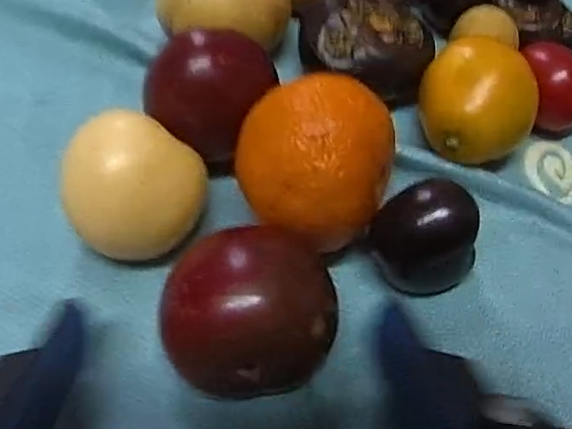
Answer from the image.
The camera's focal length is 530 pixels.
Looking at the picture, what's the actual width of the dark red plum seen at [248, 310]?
0.037 metres
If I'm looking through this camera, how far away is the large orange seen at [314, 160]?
0.118 metres
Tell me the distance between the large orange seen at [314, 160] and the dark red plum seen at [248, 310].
0.038 metres
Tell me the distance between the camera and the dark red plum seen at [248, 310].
0.100 metres
